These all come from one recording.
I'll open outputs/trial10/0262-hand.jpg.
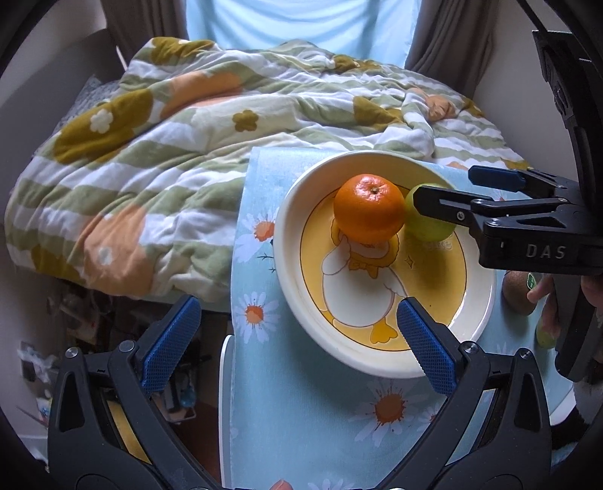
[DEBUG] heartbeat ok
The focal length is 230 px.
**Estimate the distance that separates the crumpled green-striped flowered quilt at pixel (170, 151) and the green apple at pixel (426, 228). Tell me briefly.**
They're about 55.6 centimetres apart.

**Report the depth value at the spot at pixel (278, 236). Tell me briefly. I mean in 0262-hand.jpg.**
Estimated at 15.8 centimetres.

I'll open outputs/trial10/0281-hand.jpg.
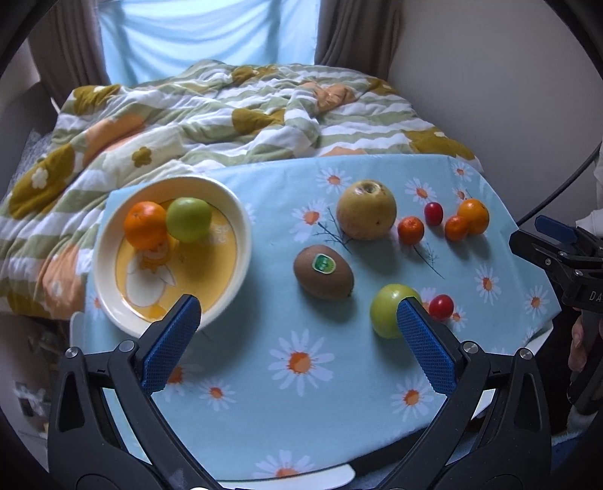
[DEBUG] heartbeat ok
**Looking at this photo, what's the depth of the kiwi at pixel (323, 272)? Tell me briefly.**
The kiwi at pixel (323, 272) sits about 21.4 centimetres away.

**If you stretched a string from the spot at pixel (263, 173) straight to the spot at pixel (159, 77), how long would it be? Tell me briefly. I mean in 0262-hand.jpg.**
Best guess: 73.2 centimetres.

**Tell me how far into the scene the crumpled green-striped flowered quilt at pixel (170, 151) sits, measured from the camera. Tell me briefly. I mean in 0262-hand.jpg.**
Approximately 48.0 centimetres.

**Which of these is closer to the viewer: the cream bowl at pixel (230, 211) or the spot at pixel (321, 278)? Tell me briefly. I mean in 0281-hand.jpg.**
The spot at pixel (321, 278).

